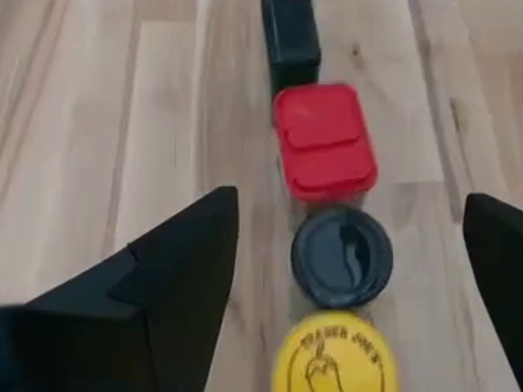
**Relative to the claw's center line in the wrist camera, how far up or down is the black round lid located at (x=342, y=249)?
A) up by 2.5 inches
B) down by 2.5 inches**
B

**Relative to the claw's center line in the wrist camera, how far up or down is the yellow lid located at (x=334, y=355)?
A) down by 3.5 inches
B) up by 3.5 inches**
A

**Along the direction of approach, how far does the red-topped tin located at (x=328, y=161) lie ahead of the tips?
A) 5.2 inches
B) 2.8 inches**
A

**Along the gripper's forward direction, how far do the fingertips have left to the black round lid located at (x=342, y=249)?
A) 5.3 inches
B) 1.8 inches
C) 3.1 inches**
C

**Would the gripper still be short of the yellow lid located at (x=334, y=355) after advancing 3 inches in the direction it points?
A) No
B) Yes**
A

